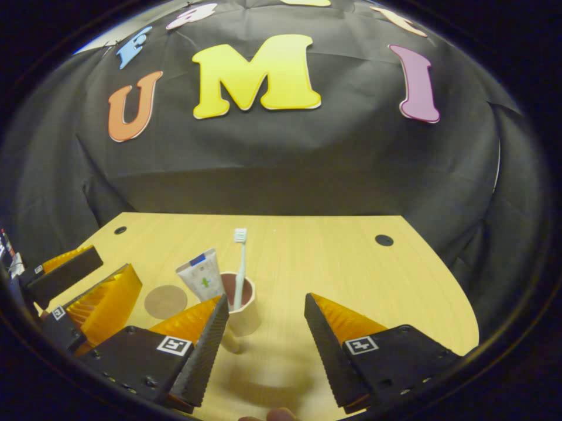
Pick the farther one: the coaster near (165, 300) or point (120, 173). point (120, 173)
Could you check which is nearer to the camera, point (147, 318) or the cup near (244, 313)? cup near (244, 313)
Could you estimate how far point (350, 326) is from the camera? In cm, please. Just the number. 8.5
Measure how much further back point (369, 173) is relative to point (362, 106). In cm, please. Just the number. 9.7
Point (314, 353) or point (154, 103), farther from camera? point (154, 103)
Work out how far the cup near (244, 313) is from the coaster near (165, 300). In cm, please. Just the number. 19.1
